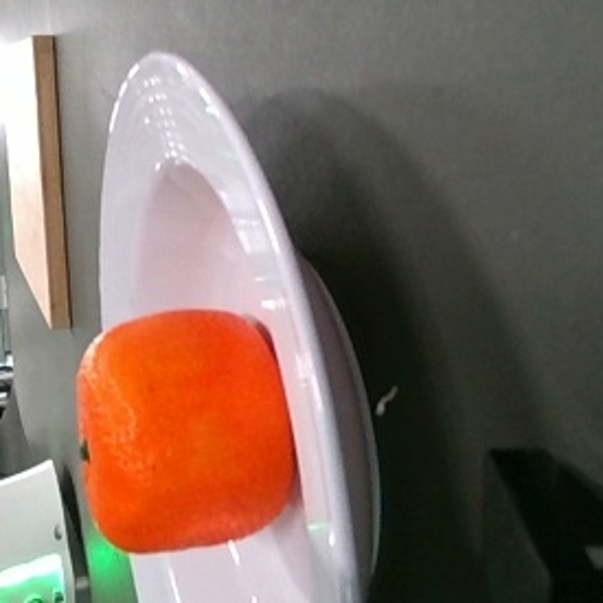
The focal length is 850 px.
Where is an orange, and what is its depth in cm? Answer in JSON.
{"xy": [185, 415], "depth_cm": 20.9}
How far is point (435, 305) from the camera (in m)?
0.175
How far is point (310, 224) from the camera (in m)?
0.231
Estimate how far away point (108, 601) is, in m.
0.641
